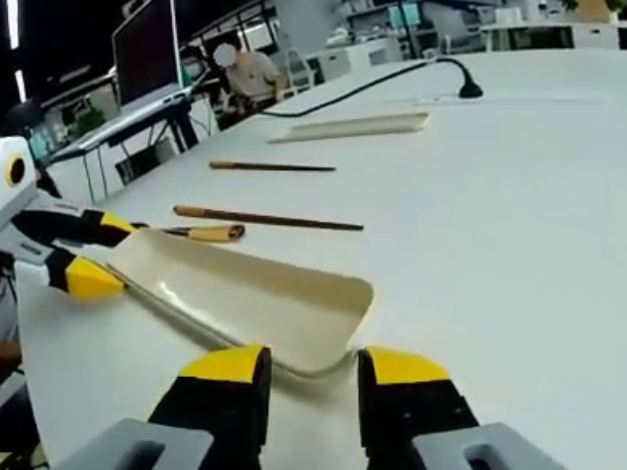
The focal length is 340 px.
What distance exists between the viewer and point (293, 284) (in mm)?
177

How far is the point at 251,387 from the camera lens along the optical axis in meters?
0.083

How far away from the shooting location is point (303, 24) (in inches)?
196.76

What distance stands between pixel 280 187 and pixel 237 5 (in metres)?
6.400

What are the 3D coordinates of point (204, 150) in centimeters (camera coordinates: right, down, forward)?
(-20.8, -15.8, 60.8)

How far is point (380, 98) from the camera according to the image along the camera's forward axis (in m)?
0.563

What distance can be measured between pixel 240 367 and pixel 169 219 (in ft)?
0.988

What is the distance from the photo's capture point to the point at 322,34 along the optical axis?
4998 mm

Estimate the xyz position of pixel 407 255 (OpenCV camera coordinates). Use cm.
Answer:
(5.5, 1.2, 19.2)

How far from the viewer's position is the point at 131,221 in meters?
0.392

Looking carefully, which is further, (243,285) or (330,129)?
(330,129)

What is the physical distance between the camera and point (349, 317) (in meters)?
0.152

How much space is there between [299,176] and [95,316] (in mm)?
239

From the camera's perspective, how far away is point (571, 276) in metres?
0.132

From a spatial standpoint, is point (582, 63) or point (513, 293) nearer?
point (513, 293)

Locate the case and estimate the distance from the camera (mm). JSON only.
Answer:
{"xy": [246, 293], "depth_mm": 196}

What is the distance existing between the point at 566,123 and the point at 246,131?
1.823 ft

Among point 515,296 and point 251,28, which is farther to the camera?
point 251,28
